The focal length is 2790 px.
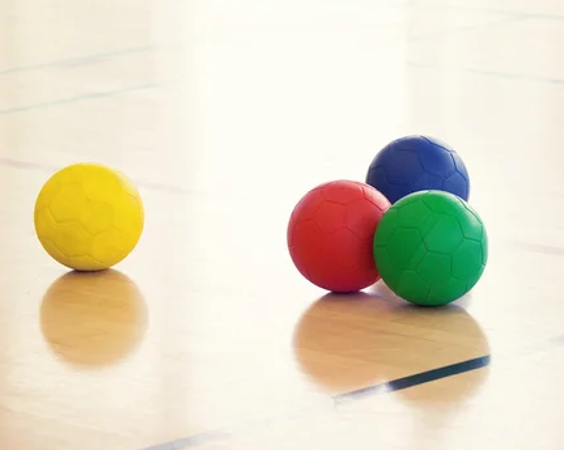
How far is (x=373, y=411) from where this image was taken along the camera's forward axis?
21.8ft

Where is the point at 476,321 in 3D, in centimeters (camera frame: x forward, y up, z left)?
(782, -27, -55)

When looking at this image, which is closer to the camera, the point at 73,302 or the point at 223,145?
the point at 73,302

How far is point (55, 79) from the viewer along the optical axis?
13980mm

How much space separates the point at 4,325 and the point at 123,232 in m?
0.88

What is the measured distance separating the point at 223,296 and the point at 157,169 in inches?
104

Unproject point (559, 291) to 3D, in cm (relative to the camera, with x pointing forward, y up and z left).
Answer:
(826, -20, -82)

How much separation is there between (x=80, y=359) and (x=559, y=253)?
2206 millimetres

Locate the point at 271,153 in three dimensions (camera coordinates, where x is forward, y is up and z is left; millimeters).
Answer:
(11354, 290, 43)

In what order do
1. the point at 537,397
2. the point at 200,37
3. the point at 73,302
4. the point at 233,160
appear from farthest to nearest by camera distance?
the point at 200,37
the point at 233,160
the point at 73,302
the point at 537,397

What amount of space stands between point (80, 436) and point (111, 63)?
8.41 metres

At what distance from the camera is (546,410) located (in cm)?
666

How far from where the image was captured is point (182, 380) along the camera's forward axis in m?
7.04

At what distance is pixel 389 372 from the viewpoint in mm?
7087

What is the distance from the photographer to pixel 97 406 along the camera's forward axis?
670 cm

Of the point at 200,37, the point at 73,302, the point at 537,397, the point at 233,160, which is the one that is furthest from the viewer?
the point at 200,37

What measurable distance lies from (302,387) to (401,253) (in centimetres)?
108

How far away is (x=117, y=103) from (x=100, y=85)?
2.44ft

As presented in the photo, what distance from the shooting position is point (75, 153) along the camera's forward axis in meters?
11.2

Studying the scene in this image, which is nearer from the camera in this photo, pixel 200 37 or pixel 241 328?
pixel 241 328

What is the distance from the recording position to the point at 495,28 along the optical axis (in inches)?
646

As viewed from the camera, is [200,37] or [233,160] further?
[200,37]

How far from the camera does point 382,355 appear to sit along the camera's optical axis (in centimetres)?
731
